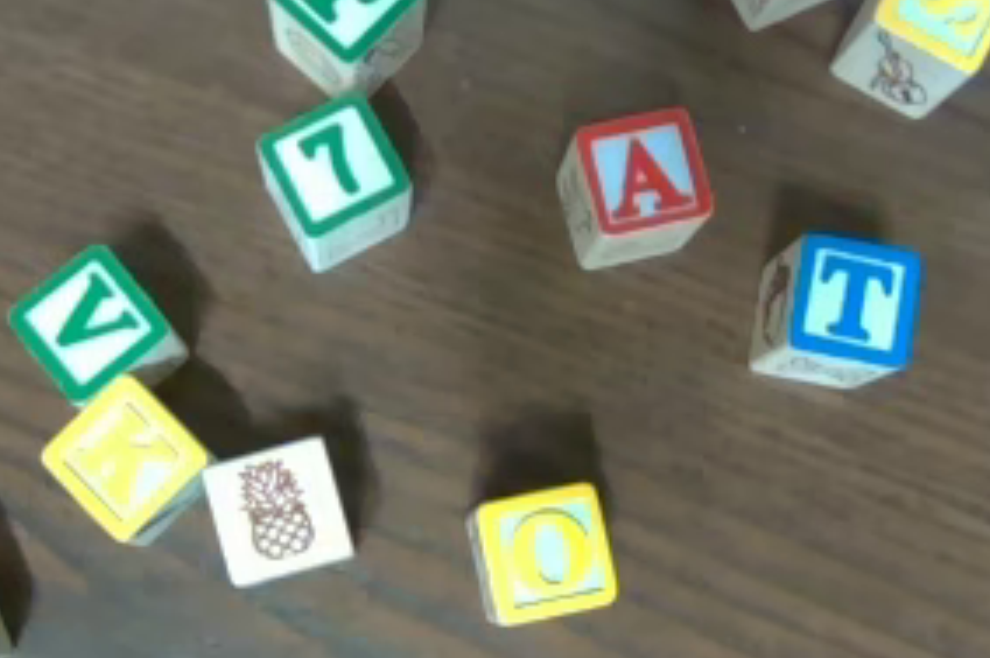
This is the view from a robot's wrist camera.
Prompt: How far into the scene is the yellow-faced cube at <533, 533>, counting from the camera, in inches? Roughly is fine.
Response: 11 inches

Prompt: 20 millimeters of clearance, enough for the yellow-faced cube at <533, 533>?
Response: nope

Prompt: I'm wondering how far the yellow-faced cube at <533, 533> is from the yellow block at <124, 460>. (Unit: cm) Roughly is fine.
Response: 10 centimeters

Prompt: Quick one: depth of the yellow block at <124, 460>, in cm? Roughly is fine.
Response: 27 centimeters

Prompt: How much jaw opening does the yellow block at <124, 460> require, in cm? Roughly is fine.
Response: 3 centimeters

